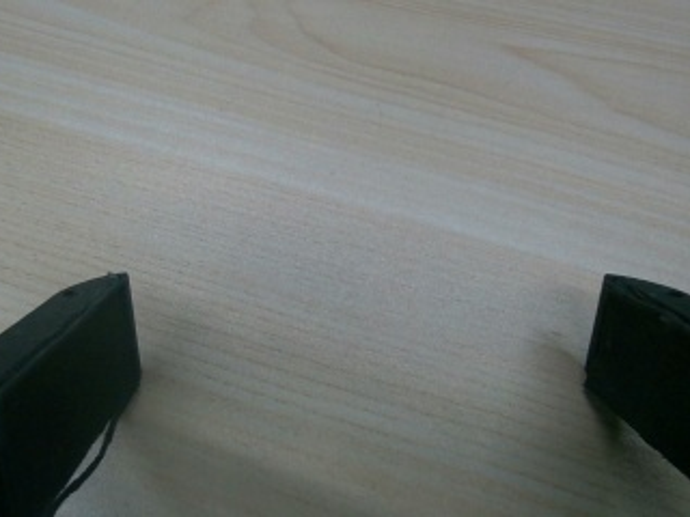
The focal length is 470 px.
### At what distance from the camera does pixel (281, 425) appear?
Its depth is about 93 millimetres.

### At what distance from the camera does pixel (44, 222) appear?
Its depth is about 111 millimetres.

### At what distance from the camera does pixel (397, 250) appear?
Its depth is about 113 millimetres.

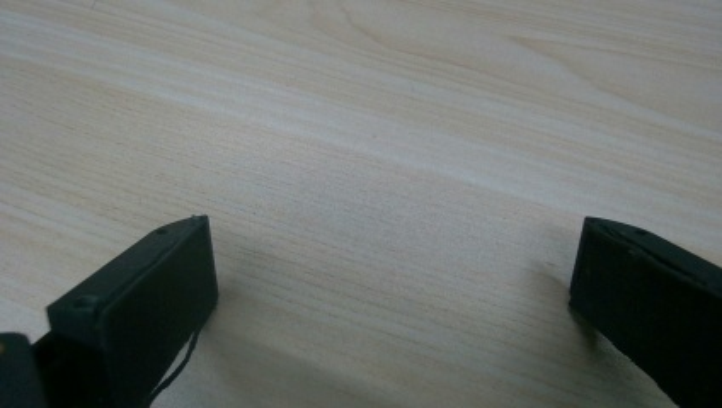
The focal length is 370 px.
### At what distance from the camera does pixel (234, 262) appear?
Its depth is about 102 millimetres.

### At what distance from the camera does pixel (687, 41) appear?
Its depth is about 143 millimetres.

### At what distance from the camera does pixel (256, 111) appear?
Its depth is about 127 millimetres.

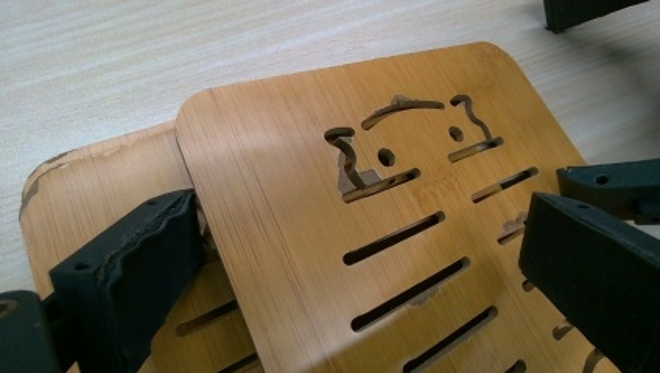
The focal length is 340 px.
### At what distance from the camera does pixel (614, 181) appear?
Its depth is about 102 millimetres.

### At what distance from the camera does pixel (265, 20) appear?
Its depth is about 138 millimetres.

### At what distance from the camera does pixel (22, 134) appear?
Its depth is about 108 millimetres.

